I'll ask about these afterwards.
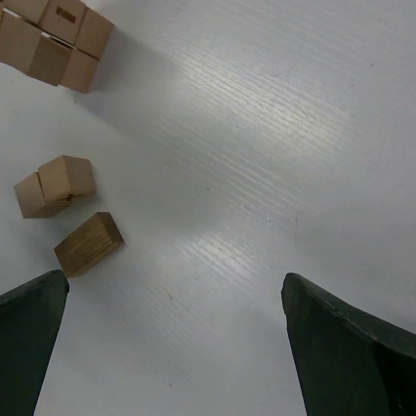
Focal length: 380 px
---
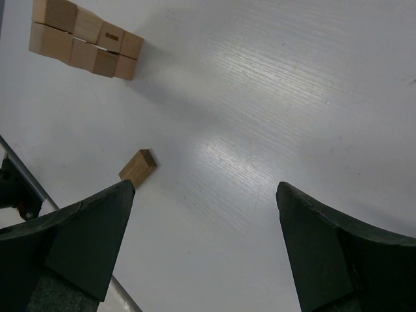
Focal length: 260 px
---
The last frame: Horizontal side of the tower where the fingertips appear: right
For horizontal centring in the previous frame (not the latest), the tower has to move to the right.
